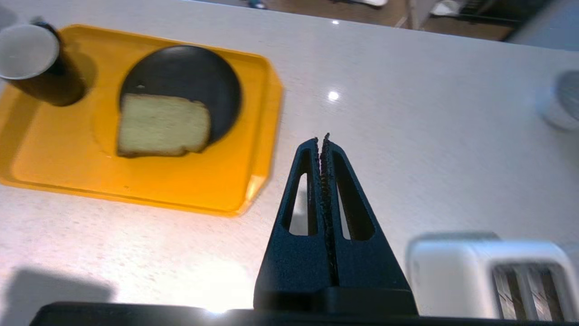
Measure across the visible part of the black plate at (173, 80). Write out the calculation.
Actual size ~ 19.6 cm
Edge pixels: (136, 64), (239, 109)
Size in pixels = sqrt((239 - 136)**2 + (109 - 64)**2) = 112 px
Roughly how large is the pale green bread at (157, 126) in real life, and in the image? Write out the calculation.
Actual size ~ 13.5 cm
Edge pixels: (120, 124), (209, 130)
Size in pixels = sqrt((209 - 120)**2 + (130 - 124)**2) = 89 px
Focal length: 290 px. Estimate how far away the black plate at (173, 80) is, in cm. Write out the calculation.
Depth = focal length * actual size / size in pixels = 290 * 19.6 / 112 = 50.8 cm
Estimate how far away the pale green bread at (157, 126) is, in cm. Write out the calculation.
Depth = focal length * actual size / size in pixels = 290 * 13.5 / 89 = 44.0 cm
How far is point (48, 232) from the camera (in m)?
0.42
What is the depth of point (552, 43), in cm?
81.5
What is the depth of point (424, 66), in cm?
60.1
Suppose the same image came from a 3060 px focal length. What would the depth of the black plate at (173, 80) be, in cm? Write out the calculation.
Depth = focal length * actual size / size in pixels = 3060 * 19.6 / 112 = 535.5 cm
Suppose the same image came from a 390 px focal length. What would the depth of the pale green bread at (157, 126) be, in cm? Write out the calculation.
Depth = focal length * actual size / size in pixels = 390 * 13.5 / 89 = 59.2 cm
